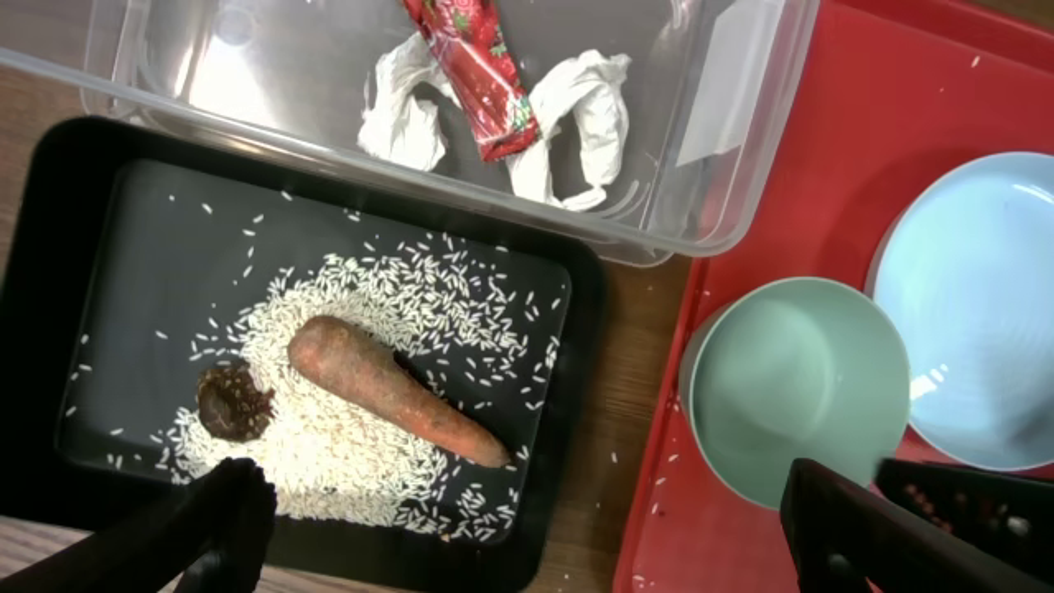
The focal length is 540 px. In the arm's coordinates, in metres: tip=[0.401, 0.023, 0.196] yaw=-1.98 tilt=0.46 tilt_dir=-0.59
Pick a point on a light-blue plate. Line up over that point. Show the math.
Light-blue plate: at (964, 277)
Going straight down, the gripper lands at: (491, 357)
Error right in the picture ≈ 0.287 m
Error up in the picture ≈ 0.049 m
Picture right, in the arm's axes = (cos(yaw), sin(yaw)) = (cos(-1.98), sin(-1.98)) = (-0.398, -0.917)
Picture up, in the arm's axes = (-sin(yaw), cos(yaw)) = (0.917, -0.398)
Move = error right × picture right + error up × picture up = 0.287 × (-0.398, -0.917) + 0.049 × (0.917, -0.398) = (-0.069, -0.283) m
Goal = tip + move = (0.401, 0.023) + (-0.069, -0.283) = (0.332, -0.260) m
Distance to move = √((-0.069)² + (-0.283)²) = 0.291 m
Already lined up (within 0.02 m)? 0.291 ≥ 0.02, so no
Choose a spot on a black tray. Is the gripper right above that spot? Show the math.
Black tray: at (96, 279)
Going straight down, the gripper lands at: (491, 357)
Error right in the picture ≈ -0.206 m
Error up in the picture ≈ 0.039 m
Picture right, in the arm's axes = (cos(yaw), sin(yaw)) = (cos(-1.98), sin(-1.98)) = (-0.398, -0.917)
Picture up, in the arm's axes = (-sin(yaw), cos(yaw)) = (0.917, -0.398)
Move = error right × picture right + error up × picture up = -0.206 × (-0.398, -0.917) + 0.039 × (0.917, -0.398) = (0.118, 0.173) m
Goal = tip + move = (0.401, 0.023) + (0.118, 0.173) = (0.519, 0.196) m
Distance to move = √(0.118² + 0.173²) = 0.209 m
Lined up (within 0.02 m)? 0.209 ≥ 0.02, so no
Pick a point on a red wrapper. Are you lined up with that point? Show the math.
Red wrapper: at (458, 27)
Going straight down, the gripper lands at: (491, 357)
Error right in the picture ≈ -0.020 m
Error up in the picture ≈ 0.167 m
Picture right, in the arm's axes = (cos(yaw), sin(yaw)) = (cos(-1.98), sin(-1.98)) = (-0.398, -0.917)
Picture up, in the arm's axes = (-sin(yaw), cos(yaw)) = (0.917, -0.398)
Move = error right × picture right + error up × picture up = -0.020 × (-0.398, -0.917) + 0.167 × (0.917, -0.398) = (0.161, -0.048) m
Goal = tip + move = (0.401, 0.023) + (0.161, -0.048) = (0.562, -0.025) m
Distance to move = √(0.161² + (-0.048)²) = 0.168 m
Lined up (within 0.02 m)? 0.168 ≥ 0.02, so no
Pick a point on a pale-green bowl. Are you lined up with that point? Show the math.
Pale-green bowl: at (796, 378)
Going straight down, the gripper lands at: (491, 357)
Error right in the picture ≈ 0.178 m
Error up in the picture ≈ -0.012 m
Picture right, in the arm's axes = (cos(yaw), sin(yaw)) = (cos(-1.98), sin(-1.98)) = (-0.398, -0.917)
Picture up, in the arm's axes = (-sin(yaw), cos(yaw)) = (0.917, -0.398)
Move = error right × picture right + error up × picture up = 0.178 × (-0.398, -0.917) + (-0.012) × (0.917, -0.398) = (-0.082, -0.158) m
Goal = tip + move = (0.401, 0.023) + (-0.082, -0.158) = (0.319, -0.135) m
Distance to move = √((-0.082)² + (-0.158)²) = 0.178 m
Lined up (within 0.02 m)? 0.178 ≥ 0.02, so no
